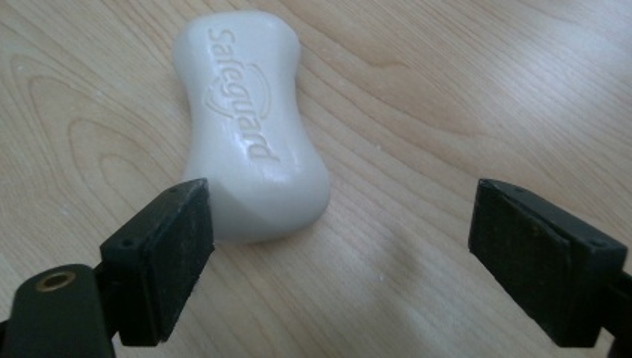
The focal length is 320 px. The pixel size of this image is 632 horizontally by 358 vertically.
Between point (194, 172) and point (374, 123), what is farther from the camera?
point (374, 123)

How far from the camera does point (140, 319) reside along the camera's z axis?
6.4cm

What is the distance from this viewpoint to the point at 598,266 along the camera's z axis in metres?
0.062

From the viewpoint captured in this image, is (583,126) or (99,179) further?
(583,126)

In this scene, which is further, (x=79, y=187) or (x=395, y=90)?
(x=395, y=90)

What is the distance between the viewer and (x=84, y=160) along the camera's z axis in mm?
131

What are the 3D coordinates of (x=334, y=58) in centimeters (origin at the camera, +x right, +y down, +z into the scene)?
(1.0, -5.9, 15.8)

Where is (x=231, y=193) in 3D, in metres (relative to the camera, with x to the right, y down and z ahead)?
(-0.025, 0.004, 0.099)

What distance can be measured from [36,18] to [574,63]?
0.267m

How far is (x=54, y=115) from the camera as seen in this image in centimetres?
13.6

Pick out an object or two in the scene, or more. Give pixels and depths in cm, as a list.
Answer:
- table [461, 96]: 15.5 cm

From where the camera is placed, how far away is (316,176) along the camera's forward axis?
111 millimetres

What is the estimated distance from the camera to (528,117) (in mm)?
153

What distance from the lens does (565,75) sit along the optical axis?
0.164 m

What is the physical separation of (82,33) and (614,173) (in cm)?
25.3

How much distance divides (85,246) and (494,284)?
0.156 metres

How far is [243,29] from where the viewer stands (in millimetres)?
120

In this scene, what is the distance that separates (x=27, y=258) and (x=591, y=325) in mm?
169
